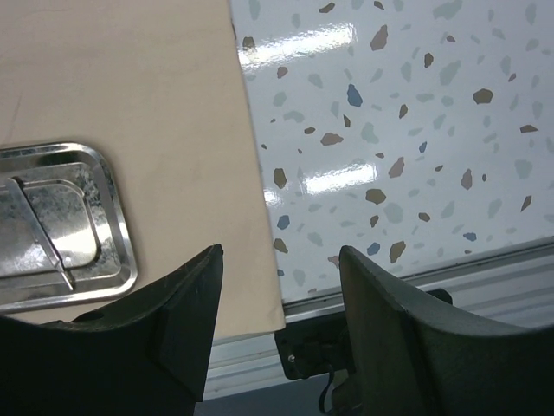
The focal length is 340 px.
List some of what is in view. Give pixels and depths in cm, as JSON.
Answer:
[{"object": "steel tray", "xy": [122, 229], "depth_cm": 33.5}, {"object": "metal rail", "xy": [485, 269], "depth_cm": 37.6}]

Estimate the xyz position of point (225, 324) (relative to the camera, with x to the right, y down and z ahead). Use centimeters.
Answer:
(-6.5, 12.3, 37.7)

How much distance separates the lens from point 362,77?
0.311 meters

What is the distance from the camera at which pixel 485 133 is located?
331 mm

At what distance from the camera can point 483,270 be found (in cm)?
37.7

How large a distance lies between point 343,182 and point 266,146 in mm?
84

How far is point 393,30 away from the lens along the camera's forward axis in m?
0.301

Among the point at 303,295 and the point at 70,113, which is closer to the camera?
the point at 70,113

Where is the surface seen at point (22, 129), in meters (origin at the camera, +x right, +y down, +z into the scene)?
(-0.240, -0.077, 0.308)

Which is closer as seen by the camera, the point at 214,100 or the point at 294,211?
the point at 214,100

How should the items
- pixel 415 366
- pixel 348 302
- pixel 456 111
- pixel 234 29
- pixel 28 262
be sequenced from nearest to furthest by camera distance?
pixel 415 366 → pixel 348 302 → pixel 234 29 → pixel 456 111 → pixel 28 262

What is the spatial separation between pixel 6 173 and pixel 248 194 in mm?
229

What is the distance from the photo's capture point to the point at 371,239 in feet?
1.178

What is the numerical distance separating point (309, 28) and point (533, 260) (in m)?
0.343

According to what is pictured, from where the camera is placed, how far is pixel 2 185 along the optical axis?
32.1 cm

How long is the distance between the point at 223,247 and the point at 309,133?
0.142 meters

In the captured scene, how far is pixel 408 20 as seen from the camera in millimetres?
299

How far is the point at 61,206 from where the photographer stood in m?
0.330
